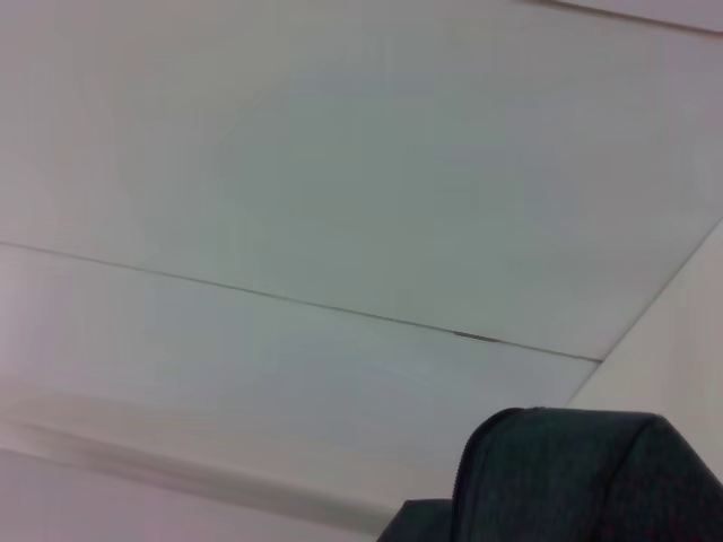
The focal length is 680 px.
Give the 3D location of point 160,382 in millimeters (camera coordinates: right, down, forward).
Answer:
(-231, 121, 763)

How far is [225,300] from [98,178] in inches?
6.43

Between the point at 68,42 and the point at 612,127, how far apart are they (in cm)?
33.7

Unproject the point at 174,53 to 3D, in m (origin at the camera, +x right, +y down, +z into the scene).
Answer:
(-0.119, -0.135, 0.423)

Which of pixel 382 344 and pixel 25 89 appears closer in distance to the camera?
pixel 25 89

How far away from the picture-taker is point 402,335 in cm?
63.1

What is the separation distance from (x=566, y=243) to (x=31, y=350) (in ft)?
1.952

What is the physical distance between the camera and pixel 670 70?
0.377 m

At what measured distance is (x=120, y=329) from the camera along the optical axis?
0.704m

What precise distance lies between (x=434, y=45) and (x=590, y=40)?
0.084 metres

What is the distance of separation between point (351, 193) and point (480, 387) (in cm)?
28.2

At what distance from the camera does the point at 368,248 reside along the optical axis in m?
0.540

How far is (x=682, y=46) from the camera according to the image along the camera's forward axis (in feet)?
1.196

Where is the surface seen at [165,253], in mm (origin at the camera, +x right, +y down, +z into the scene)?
(-174, -17, 588)

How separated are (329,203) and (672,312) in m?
0.269

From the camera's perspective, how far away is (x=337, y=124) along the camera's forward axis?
0.446 metres

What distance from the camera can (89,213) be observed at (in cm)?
55.9

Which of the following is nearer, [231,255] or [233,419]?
[231,255]

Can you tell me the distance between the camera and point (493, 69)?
396mm

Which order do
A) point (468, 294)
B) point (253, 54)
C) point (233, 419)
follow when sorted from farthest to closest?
1. point (233, 419)
2. point (468, 294)
3. point (253, 54)

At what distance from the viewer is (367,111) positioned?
0.433 metres

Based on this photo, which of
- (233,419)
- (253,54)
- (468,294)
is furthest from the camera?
(233,419)

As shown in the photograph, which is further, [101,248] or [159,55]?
[101,248]
